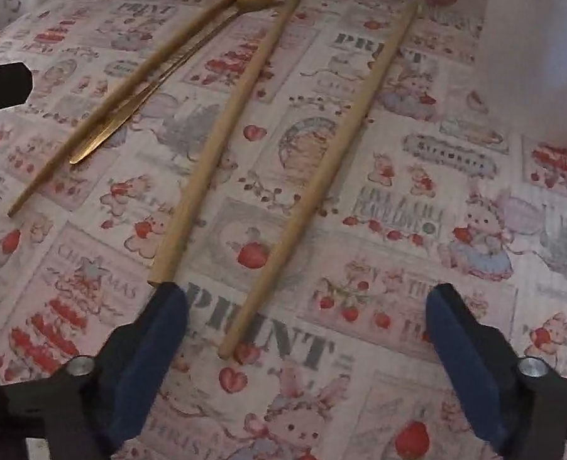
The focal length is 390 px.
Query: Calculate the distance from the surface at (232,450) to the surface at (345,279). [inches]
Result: roughly 2.7 inches
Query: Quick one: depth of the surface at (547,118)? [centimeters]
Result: roughly 14.5 centimeters
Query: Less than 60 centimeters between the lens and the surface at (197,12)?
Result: yep
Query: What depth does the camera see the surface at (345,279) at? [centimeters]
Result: roughly 13.1 centimeters
